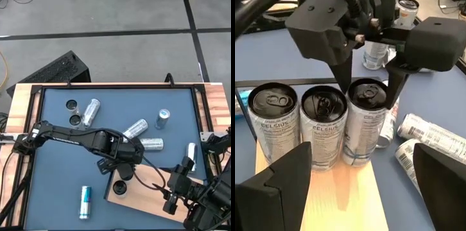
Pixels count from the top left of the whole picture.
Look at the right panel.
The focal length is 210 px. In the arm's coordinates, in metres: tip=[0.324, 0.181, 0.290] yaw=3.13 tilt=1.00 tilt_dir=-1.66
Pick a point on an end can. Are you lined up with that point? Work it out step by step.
End can: pixel (365, 122)
Spot straight below the gripper: (336, 224)
Offset right in the picture: about 0.022 m
Offset up in the picture: about 0.094 m
Picture right, in the arm's axes = (cos(yaw), sin(yaw)) = (cos(3.13), sin(3.13)) = (-1.000, 0.012)
Picture up, in the arm's axes = (-sin(yaw), cos(yaw)) = (-0.012, -1.000)
Move = offset right * picture right + offset up * picture up = 0.022 * (-1.000, 0.012) + 0.094 * (-0.012, -1.000) = (-0.023, -0.094) m
Target = tip + move = (0.324, 0.181) + (-0.023, -0.094) = (0.301, 0.087) m
Length of the move = sqrt((-0.023)^2 + (-0.094)^2) = 0.097 m
Lined up (within 0.02 m)? 0.097 >= 0.02, so no
